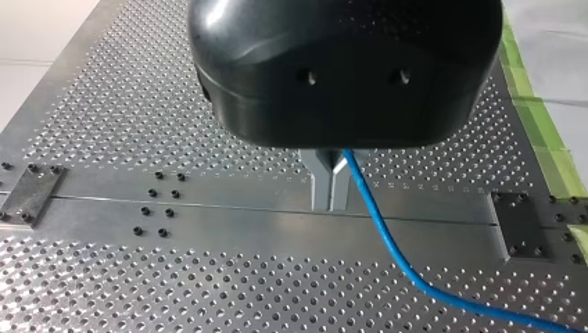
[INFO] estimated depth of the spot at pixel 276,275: 48.2 cm
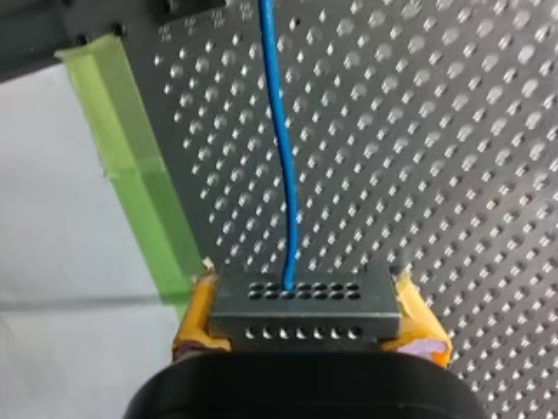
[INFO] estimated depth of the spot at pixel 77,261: 46.0 cm
